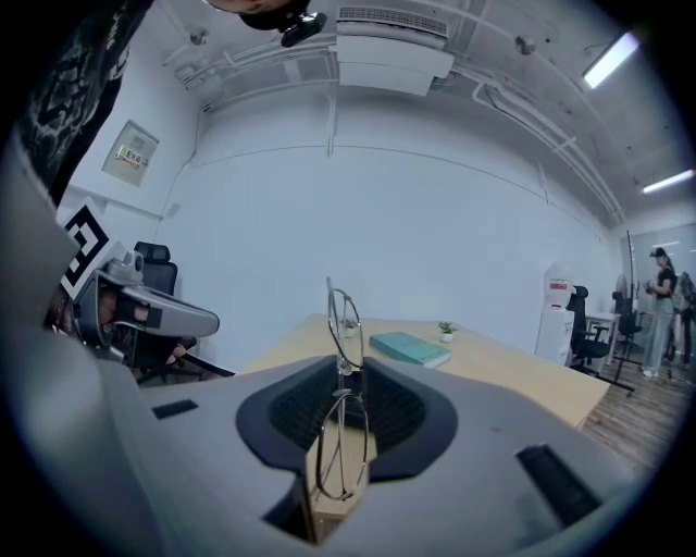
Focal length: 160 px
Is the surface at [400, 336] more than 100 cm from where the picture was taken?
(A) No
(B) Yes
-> A
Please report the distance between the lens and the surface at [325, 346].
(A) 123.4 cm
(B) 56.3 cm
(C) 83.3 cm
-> B
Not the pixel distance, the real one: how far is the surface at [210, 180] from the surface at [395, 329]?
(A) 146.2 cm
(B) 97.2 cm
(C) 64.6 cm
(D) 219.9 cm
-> D
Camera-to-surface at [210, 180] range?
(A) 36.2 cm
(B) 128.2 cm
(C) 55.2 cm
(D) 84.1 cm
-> B
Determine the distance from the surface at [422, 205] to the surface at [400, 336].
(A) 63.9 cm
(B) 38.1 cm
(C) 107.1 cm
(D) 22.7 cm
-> C
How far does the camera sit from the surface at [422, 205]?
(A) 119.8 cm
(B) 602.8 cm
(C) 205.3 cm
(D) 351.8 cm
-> A
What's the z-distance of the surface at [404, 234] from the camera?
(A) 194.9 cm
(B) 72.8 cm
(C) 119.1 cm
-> C
